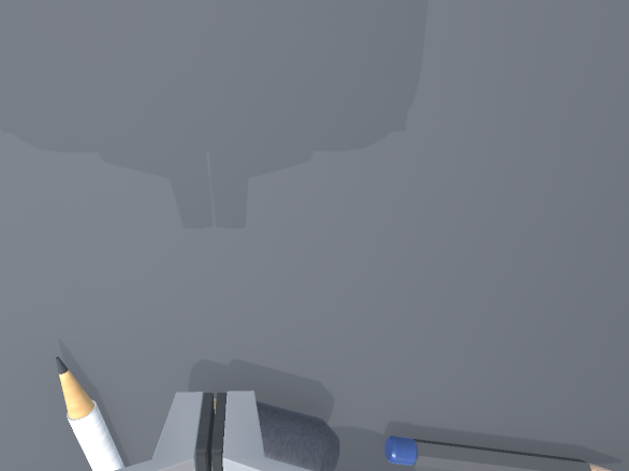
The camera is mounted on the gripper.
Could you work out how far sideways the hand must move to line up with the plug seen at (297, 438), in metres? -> 0.025 m to the right
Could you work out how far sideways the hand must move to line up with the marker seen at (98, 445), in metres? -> 0.049 m to the left
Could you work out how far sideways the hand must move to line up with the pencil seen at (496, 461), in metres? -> 0.104 m to the right
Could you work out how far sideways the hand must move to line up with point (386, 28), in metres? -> 0.046 m to the right
